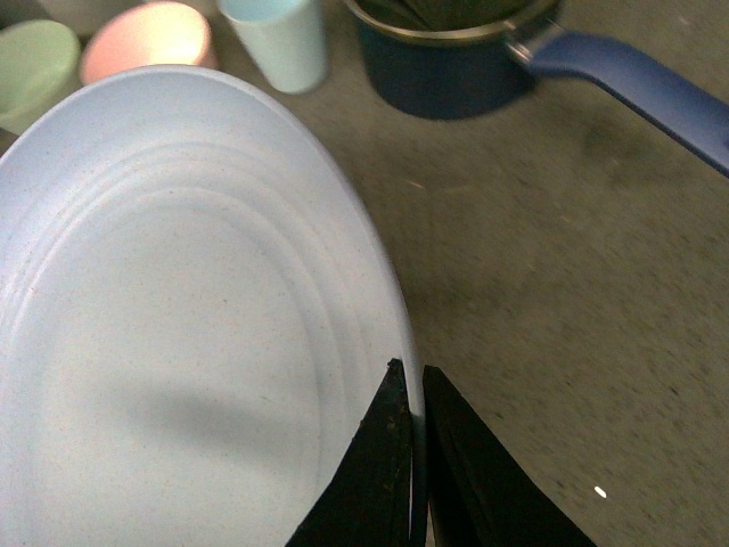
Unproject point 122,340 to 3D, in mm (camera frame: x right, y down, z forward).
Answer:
(-85, 22, 159)

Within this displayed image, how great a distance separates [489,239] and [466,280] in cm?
3.5

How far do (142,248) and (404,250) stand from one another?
192 millimetres

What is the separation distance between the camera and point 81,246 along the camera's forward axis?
176 millimetres

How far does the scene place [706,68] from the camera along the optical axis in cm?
33.3

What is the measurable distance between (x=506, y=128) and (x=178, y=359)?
297 mm

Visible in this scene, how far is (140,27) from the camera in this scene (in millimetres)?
423

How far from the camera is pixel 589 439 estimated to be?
0.256 metres

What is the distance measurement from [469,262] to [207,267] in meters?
0.202

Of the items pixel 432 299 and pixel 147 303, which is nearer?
pixel 147 303

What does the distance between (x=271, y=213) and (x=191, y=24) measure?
0.366m

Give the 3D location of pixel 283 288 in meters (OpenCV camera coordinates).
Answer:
(-0.024, 0.003, 0.133)

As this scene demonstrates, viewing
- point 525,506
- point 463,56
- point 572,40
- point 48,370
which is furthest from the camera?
point 463,56

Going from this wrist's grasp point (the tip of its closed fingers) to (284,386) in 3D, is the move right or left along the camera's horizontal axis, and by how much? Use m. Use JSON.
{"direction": "left", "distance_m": 0.031}

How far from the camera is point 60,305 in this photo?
0.176 metres

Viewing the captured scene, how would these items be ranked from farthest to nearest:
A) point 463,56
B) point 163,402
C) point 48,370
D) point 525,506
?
1. point 463,56
2. point 48,370
3. point 163,402
4. point 525,506

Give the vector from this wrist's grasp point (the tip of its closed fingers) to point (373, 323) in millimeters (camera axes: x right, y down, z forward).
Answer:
(-6, -11, 14)

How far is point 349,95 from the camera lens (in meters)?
0.385

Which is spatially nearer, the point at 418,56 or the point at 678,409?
the point at 678,409

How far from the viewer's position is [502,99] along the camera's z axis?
0.337 metres

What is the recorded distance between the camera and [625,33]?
1.172 feet

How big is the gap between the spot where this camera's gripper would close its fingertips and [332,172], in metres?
0.049

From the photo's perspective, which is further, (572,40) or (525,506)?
(572,40)

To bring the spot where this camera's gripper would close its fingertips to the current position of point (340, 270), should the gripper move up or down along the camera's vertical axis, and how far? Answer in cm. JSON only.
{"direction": "up", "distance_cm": 2.5}

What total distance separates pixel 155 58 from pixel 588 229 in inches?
16.34

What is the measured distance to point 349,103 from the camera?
15.03 inches

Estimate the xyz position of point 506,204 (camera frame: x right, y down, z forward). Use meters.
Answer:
(0.100, -0.053, 0.321)
